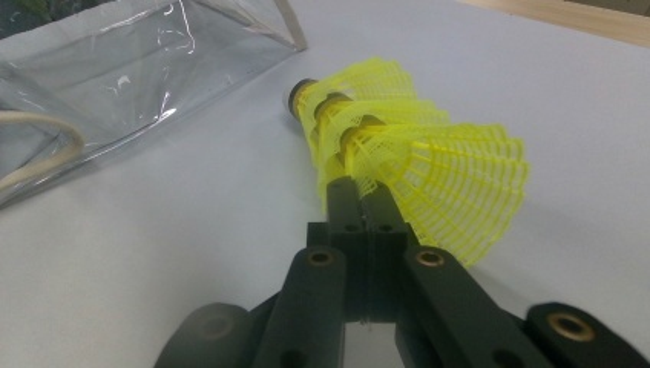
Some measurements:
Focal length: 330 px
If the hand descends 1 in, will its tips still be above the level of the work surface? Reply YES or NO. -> YES
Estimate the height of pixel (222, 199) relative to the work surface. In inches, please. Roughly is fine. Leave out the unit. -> 0
